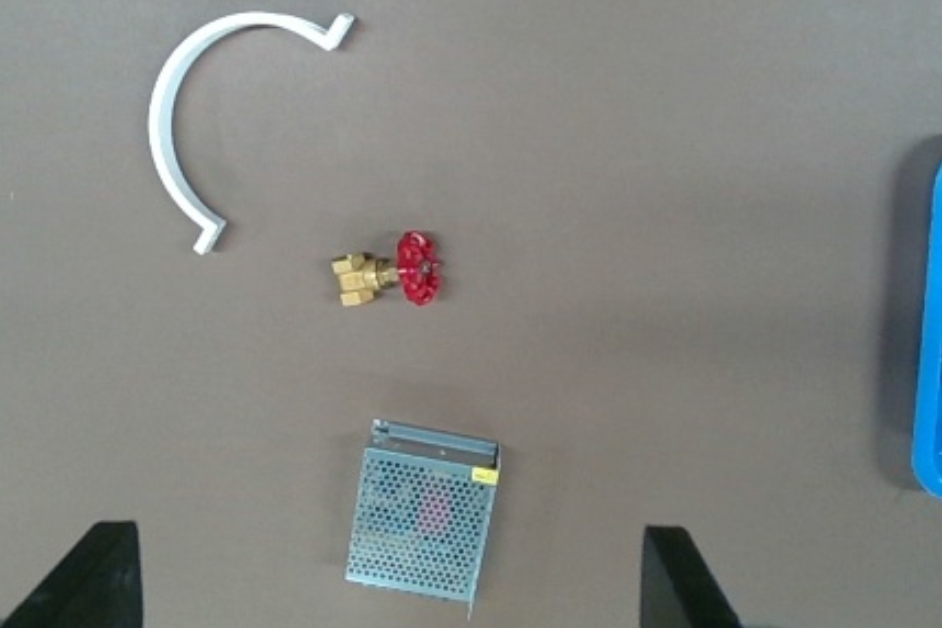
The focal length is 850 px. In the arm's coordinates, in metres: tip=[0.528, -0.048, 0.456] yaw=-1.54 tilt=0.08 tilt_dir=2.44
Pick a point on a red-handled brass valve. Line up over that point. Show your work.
Red-handled brass valve: pixel (361, 273)
Spot straight below the gripper: (466, 240)
Offset right in the picture: about -0.075 m
Offset up in the picture: about -0.020 m
Picture right, in the arm's axes = (cos(yaw), sin(yaw)) = (cos(-1.54), sin(-1.54)) = (0.031, -1.000)
Picture up, in the arm's axes = (-sin(yaw), cos(yaw)) = (1.000, 0.031)
Move = offset right * picture right + offset up * picture up = -0.075 * (0.031, -1.000) + (-0.020) * (1.000, 0.031) = (-0.022, 0.074) m
Target = tip + move = (0.528, -0.048) + (-0.022, 0.074) = (0.506, 0.026) m
Length of the move = sqrt((-0.022)^2 + 0.074^2) = 0.077 m
Lined up before the move (within 0.02 m)? 0.077 >= 0.02, so no
